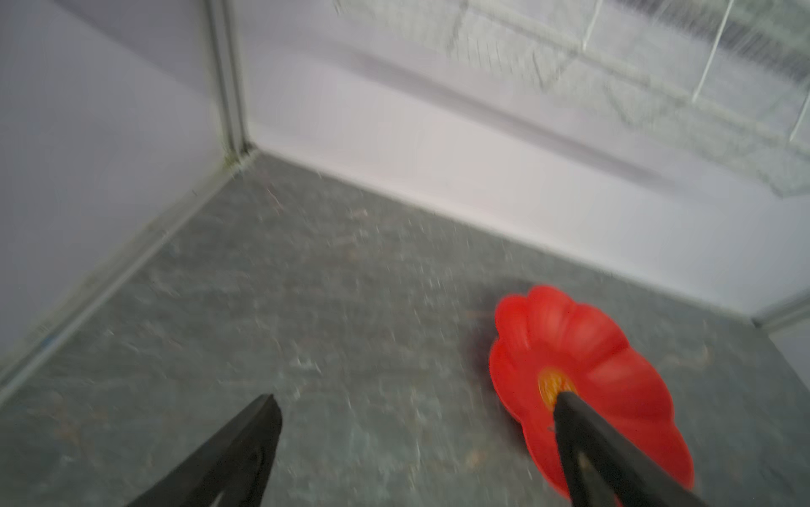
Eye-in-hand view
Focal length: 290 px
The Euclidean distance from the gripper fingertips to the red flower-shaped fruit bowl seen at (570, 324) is 42.6cm.
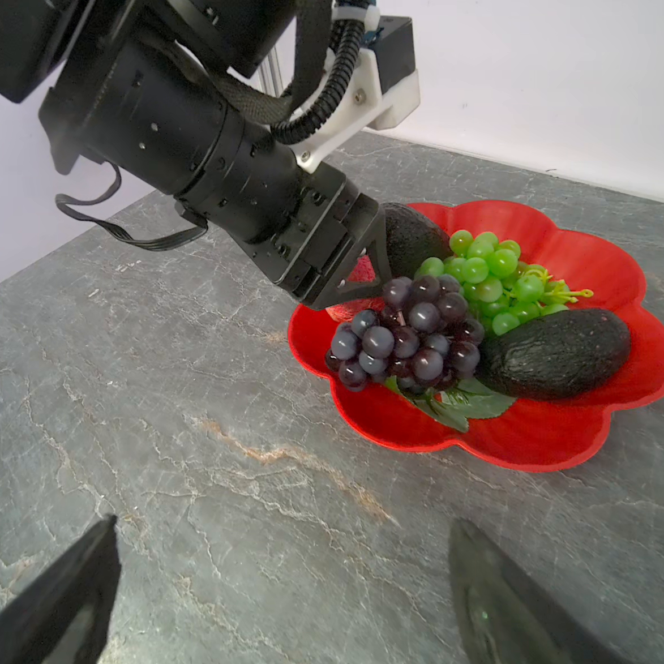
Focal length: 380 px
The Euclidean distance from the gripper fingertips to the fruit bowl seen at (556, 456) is 19.1cm.
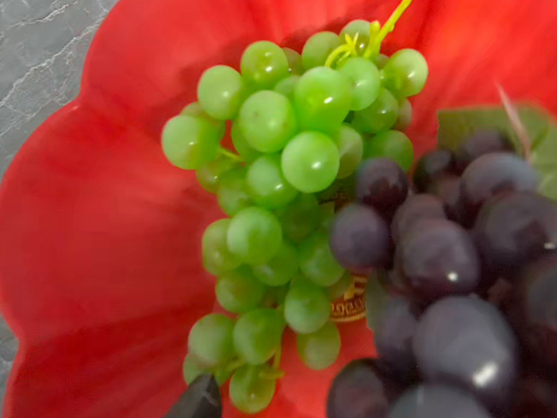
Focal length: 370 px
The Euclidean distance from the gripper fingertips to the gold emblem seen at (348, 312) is 6.5cm.
